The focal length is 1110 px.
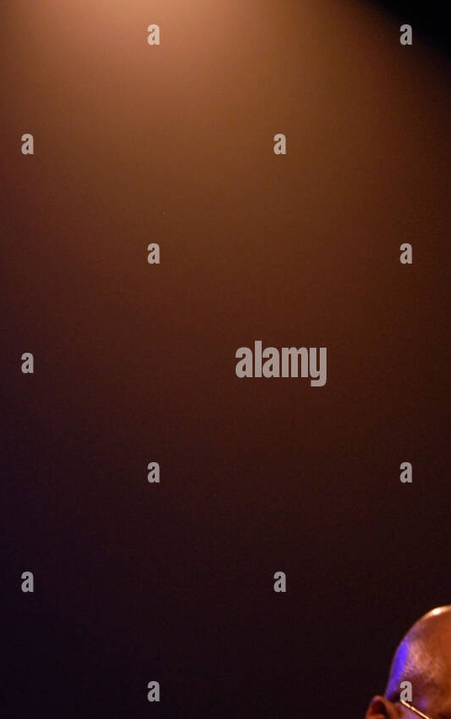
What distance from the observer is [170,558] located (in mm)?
3357

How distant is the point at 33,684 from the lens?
3335 millimetres

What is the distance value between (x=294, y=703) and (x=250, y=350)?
1069 mm

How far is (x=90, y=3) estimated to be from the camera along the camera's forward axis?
3578mm

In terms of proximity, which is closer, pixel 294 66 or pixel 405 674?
pixel 405 674

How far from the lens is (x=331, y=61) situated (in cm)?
353

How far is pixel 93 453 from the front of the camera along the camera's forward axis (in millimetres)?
3412

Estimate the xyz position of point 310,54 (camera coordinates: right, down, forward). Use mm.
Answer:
(270, -959, 3535)

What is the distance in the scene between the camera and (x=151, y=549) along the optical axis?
3363 mm

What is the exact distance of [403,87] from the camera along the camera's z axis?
351cm

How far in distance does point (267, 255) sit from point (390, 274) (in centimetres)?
39

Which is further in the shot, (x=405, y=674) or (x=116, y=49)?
(x=116, y=49)

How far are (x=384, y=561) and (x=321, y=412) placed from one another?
489 mm

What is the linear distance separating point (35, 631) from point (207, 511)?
2.06 feet

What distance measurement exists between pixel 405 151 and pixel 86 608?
67.5 inches

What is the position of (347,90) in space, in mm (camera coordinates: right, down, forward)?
(382, -843, 3515)

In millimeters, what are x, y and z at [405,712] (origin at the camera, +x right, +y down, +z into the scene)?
(478, 940, 2914)

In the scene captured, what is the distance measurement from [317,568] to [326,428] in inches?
16.7

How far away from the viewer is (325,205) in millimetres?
3479

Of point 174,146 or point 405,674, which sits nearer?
point 405,674

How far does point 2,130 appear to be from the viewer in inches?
140
